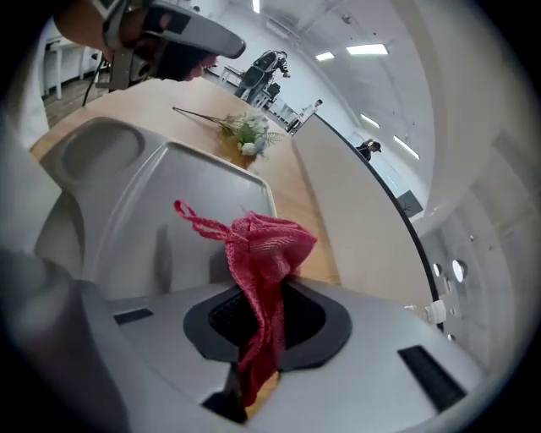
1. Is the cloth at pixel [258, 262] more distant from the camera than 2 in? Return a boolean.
true
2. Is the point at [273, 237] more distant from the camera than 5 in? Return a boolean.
false
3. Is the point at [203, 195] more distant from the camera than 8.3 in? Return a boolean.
false
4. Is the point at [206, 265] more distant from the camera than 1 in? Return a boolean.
true
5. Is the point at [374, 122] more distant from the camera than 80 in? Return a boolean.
true
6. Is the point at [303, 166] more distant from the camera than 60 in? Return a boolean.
false
